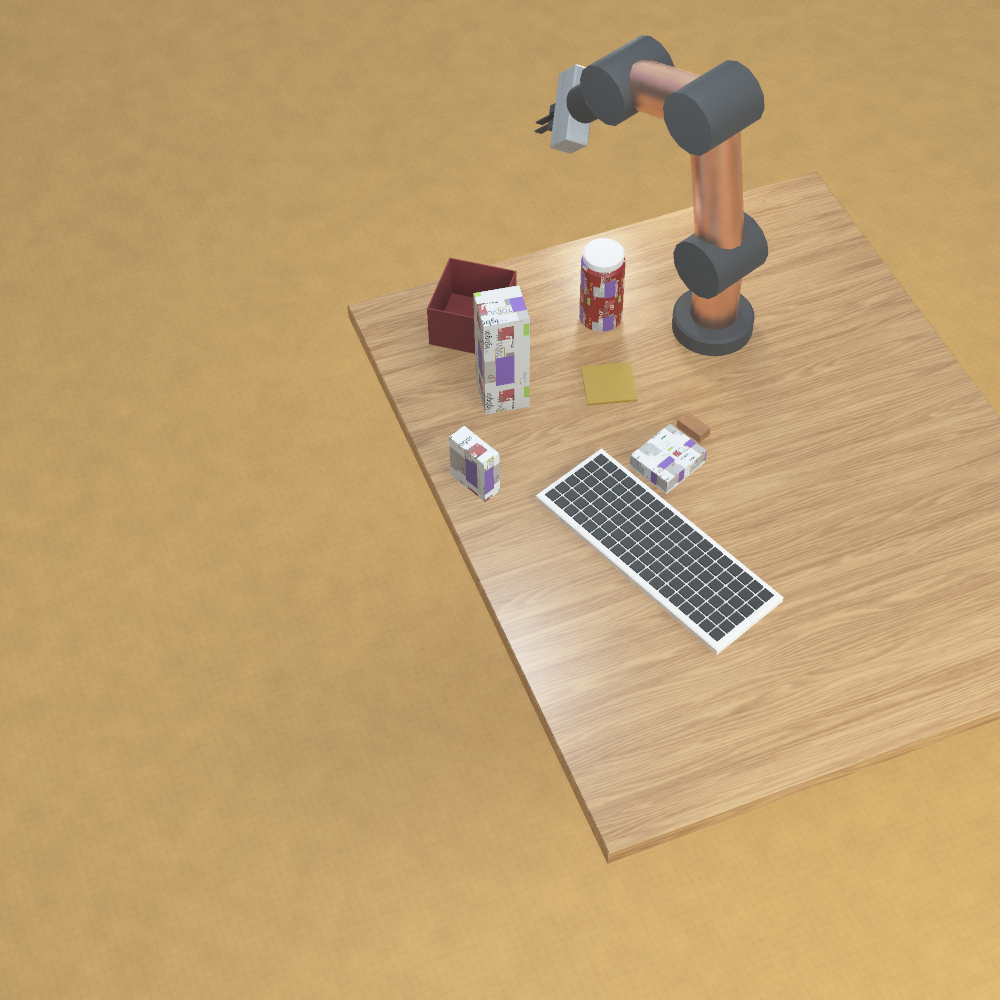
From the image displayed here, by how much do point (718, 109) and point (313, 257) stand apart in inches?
58.48

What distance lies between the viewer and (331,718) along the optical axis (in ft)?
10.098

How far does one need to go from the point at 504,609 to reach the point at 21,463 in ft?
4.390

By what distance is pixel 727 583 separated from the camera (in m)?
2.484

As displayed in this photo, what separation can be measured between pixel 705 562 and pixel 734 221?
0.498 m

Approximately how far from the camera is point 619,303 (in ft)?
9.048

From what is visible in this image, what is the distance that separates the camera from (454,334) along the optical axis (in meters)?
2.750

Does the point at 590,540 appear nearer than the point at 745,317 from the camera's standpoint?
Yes

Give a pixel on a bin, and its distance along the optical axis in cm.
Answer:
(459, 302), 283.5 cm

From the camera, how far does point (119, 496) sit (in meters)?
3.380

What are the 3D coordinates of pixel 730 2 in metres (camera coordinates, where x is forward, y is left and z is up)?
(4.276, -0.544, 1.175)

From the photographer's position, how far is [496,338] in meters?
2.571

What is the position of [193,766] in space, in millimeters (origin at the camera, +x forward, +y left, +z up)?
(3024, 512, -445)

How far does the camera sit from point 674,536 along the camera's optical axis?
253.1 cm

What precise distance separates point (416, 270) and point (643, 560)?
1.402 m

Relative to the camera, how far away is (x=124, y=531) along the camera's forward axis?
10.923 feet

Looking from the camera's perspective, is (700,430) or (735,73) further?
(700,430)

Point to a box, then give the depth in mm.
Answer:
[668,458], 2603 mm

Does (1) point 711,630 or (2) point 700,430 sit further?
(2) point 700,430
